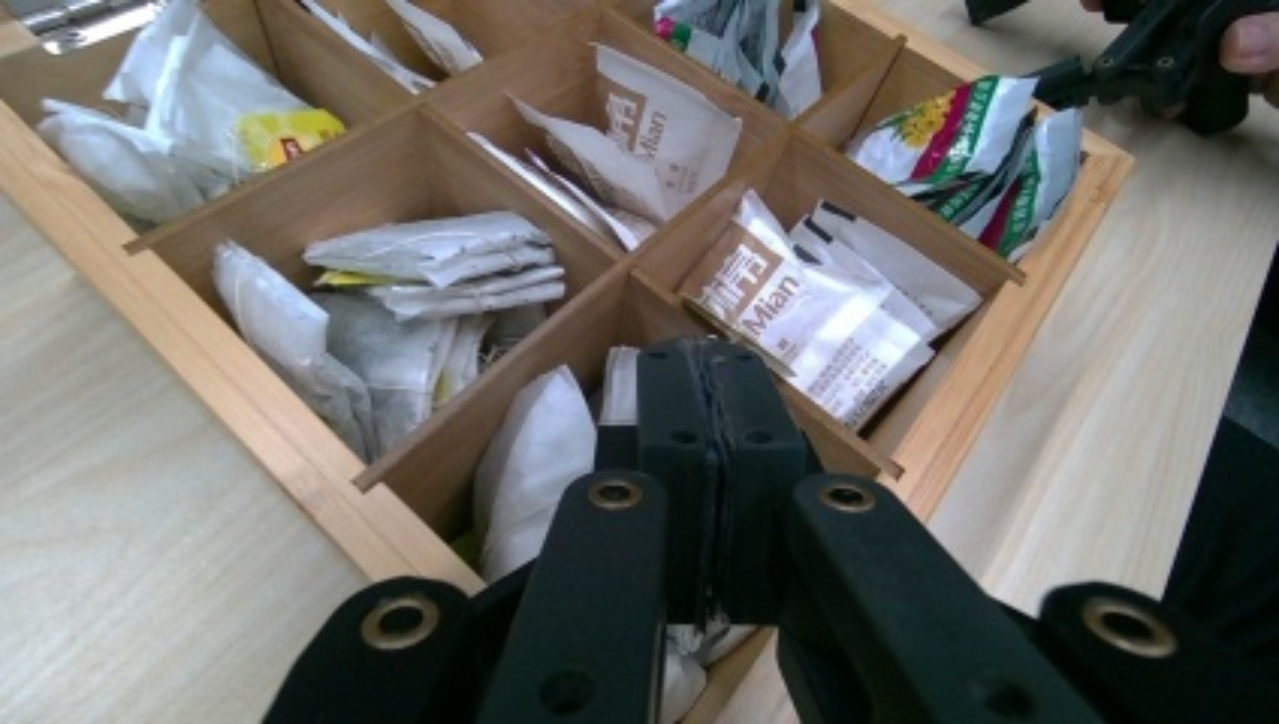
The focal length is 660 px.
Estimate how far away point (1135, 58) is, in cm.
28.2
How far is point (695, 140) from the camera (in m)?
0.193
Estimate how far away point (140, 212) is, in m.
0.146
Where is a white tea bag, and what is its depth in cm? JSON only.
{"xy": [282, 324], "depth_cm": 12.8}
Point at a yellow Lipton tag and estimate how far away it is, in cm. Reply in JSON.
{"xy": [279, 134], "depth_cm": 16.3}
